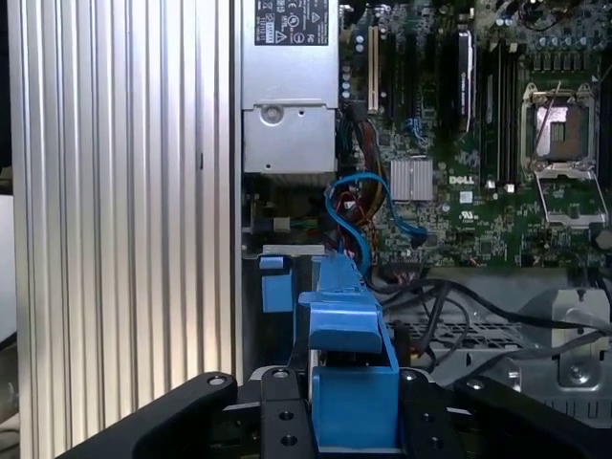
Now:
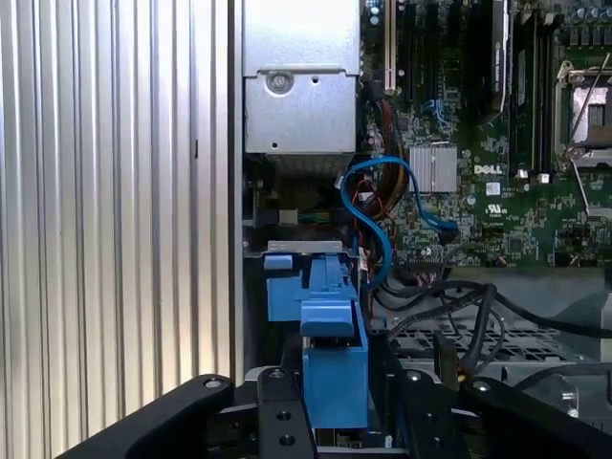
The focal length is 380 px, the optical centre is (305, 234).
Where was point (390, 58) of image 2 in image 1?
[373, 82]
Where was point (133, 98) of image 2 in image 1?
[145, 116]
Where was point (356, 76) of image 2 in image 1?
[334, 109]
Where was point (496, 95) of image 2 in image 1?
[462, 117]
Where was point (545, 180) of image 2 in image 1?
[511, 189]
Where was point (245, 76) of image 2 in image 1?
[243, 109]
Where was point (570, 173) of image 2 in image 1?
[534, 183]
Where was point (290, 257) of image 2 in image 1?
[281, 259]
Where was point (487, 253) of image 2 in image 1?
[460, 255]
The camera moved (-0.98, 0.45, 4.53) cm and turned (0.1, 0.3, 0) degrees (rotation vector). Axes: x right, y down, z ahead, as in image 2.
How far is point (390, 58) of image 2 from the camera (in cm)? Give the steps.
Match in image 1: (373, 82)
Lens distortion: small
With the camera's turn undone = (373, 82) rotated by (-0.1, -0.3, 0) degrees = (371, 83)
Shift in y = 83 − 58 = 25 px
Pixels from centre = 83 − 234 = -151 px
Depth = (focal length × move down − pixels from centre × move ahead) ÷ shift = (380 × 0.45 − (-151) × 4.53) ÷ 25 = (171 − (-684.03)) ÷ 25 = 855.03 ÷ 25 = 34.2 cm
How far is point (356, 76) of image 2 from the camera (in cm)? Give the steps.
Match in image 1: (334, 109)
Lens distortion: small
With the camera's turn undone = (334, 109) rotated by (-0.1, -0.3, 0) degrees = (332, 110)
Shift in y = 110 − 76 = 34 px
Pixels from centre = 110 − 234 = -124 px
Depth = (focal length × move down − pixels from centre × move ahead) ÷ shift = (380 × 0.45 − (-124) × 4.53) ÷ 34 = (171 − (-561.72)) ÷ 34 = 732.72 ÷ 34 = 21.6 cm
